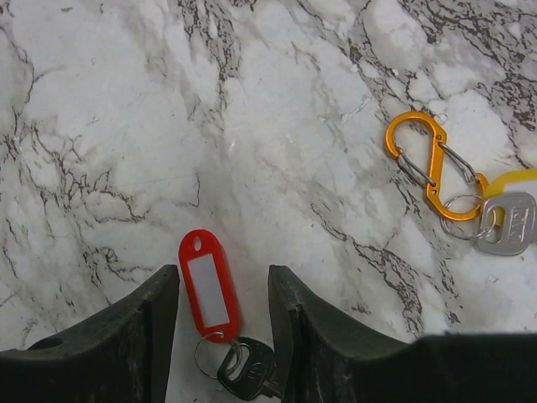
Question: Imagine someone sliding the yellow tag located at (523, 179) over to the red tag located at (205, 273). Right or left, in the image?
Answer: Left.

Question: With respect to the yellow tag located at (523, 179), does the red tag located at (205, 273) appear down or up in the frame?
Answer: Down.

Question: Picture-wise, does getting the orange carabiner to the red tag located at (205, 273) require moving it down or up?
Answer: Down.

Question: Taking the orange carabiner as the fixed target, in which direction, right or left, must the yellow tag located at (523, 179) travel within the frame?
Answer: Left.

